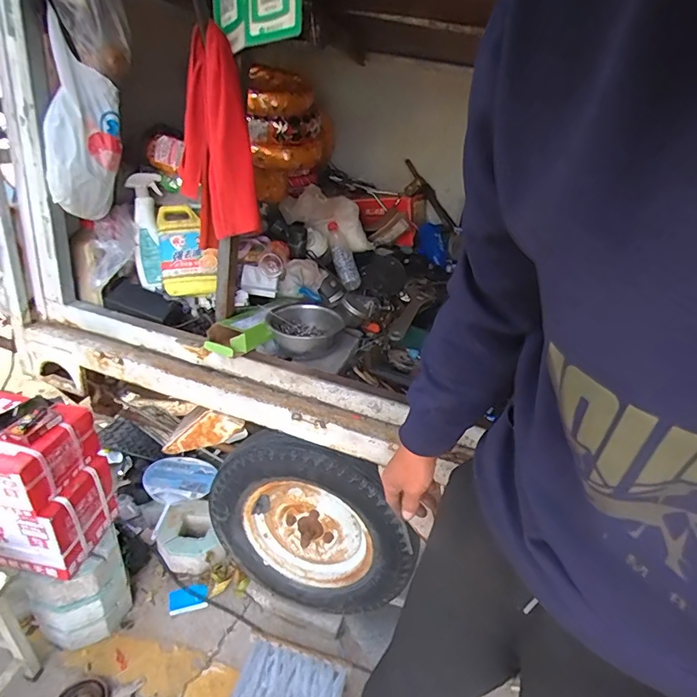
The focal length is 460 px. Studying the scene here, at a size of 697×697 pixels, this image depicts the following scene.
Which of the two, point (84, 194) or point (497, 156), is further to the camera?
point (84, 194)

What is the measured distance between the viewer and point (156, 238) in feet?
3.763

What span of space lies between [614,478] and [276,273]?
974mm

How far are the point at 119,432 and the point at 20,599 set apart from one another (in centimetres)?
62.5

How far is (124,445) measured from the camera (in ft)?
5.306

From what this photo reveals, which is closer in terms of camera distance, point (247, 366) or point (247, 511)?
point (247, 366)

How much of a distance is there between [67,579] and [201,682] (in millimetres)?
390

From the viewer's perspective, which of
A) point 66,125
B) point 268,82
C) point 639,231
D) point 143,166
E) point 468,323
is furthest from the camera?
point 268,82

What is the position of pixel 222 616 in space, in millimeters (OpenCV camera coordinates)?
(-329, 698, 1197)

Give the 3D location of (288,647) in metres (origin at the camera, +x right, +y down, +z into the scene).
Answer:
(-0.134, 0.665, 1.020)

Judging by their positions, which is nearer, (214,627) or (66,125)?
(66,125)

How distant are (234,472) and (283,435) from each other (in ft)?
0.548

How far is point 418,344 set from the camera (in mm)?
1215

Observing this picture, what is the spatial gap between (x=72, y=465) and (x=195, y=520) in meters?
0.487

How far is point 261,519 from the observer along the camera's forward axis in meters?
1.149

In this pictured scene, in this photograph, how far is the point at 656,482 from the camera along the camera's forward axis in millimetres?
207

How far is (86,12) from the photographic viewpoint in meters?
0.955

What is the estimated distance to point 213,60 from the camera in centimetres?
82.2

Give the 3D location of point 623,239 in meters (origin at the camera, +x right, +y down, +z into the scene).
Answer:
(0.109, -0.043, 0.183)

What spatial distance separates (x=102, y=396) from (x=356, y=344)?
0.757 m

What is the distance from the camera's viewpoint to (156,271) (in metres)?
1.133

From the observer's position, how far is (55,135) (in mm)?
941

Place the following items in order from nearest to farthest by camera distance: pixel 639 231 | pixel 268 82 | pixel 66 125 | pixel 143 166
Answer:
pixel 639 231 → pixel 66 125 → pixel 143 166 → pixel 268 82
